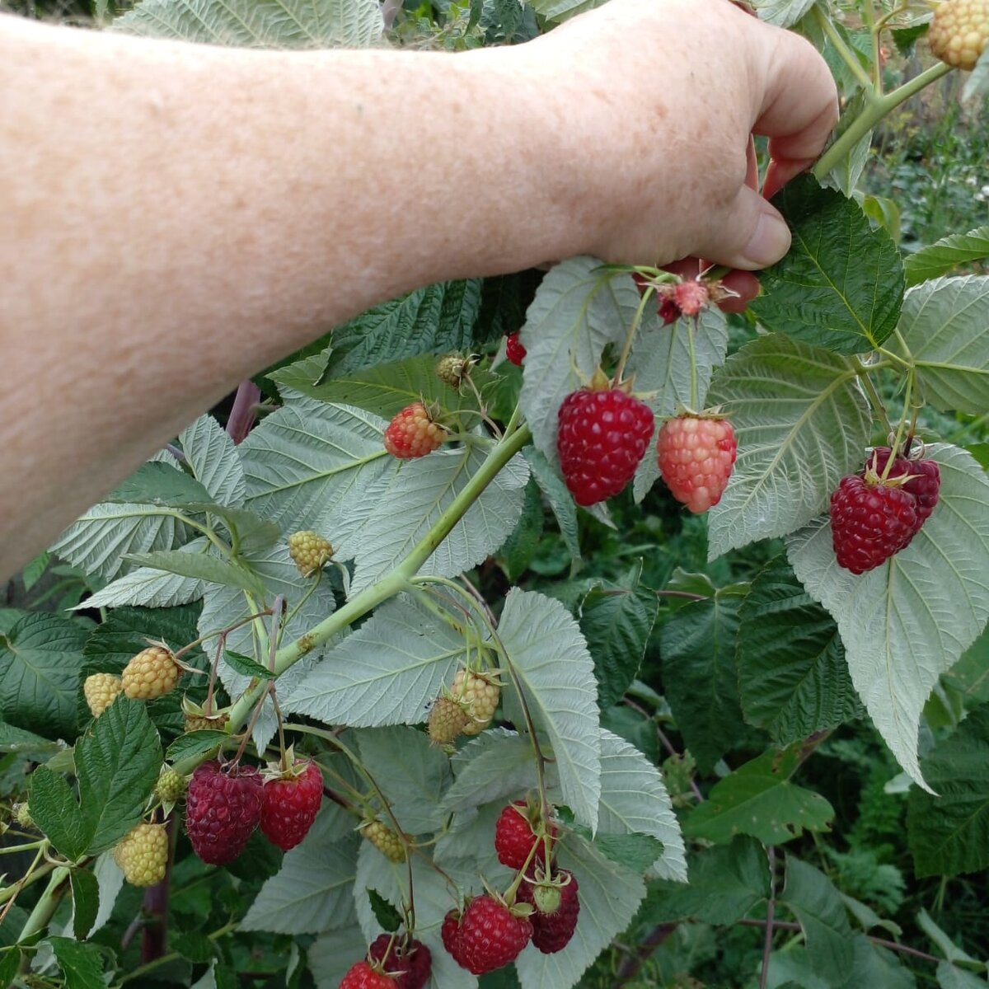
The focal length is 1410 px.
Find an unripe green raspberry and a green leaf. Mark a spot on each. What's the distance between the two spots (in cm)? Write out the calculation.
Unripe green raspberry: at (143, 855), depth ≈ 39.0 cm
Green leaf: at (555, 692), depth ≈ 37.6 cm
Gap across the image ≈ 12.2 cm
Depth gap = 39.0 - 37.6 = 1.4 cm
Total distance = √(gap across the image² + depth gap²) = √(12.2² + 1.4²) = 12.3 cm
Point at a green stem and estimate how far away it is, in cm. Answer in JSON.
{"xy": [391, 578], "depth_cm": 39.0}
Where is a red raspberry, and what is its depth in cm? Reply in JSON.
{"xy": [602, 441], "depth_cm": 31.9}
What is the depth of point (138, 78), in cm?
28.3
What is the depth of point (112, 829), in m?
0.375
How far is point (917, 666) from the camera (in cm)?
38.8
